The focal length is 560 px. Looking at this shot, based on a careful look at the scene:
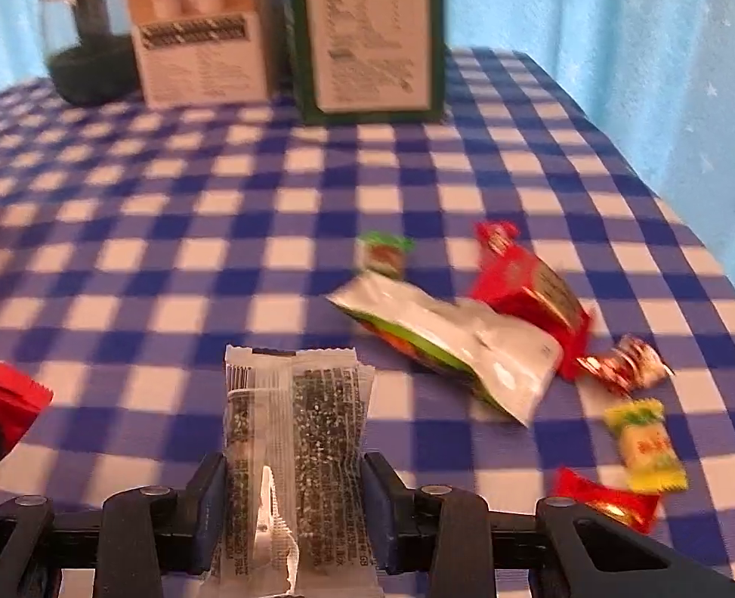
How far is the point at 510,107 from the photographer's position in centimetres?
51.3

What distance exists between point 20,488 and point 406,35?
41.7 centimetres

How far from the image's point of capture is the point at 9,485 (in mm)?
215

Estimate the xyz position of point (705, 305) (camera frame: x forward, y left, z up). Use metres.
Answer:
(0.308, -0.212, -0.001)

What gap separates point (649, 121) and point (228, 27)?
0.586 meters

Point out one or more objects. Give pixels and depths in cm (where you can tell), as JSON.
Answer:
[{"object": "small green-wrapped sweet", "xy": [384, 252], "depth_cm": 32.5}, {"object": "taller green box", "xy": [367, 8], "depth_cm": 41.0}, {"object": "dark glass jar", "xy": [88, 35]}, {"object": "red wrapper", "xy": [609, 497]}, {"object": "white box", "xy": [201, 12], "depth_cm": 47.6}, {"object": "larger red packet", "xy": [533, 292], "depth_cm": 26.3}]

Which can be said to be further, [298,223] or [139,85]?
[139,85]

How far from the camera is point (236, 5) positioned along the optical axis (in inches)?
18.59

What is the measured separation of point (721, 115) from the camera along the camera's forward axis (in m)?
0.659

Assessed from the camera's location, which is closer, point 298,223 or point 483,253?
point 483,253

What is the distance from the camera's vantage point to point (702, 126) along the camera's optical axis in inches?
26.95

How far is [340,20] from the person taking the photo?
1.364 ft

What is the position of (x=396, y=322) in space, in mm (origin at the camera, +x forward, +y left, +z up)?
(268, -14, -11)

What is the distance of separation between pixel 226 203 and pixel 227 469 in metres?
0.286

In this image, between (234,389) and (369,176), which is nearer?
(234,389)

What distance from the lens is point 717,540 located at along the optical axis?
196 millimetres

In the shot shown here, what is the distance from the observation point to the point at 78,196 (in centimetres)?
40.1

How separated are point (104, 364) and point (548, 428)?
0.226 metres
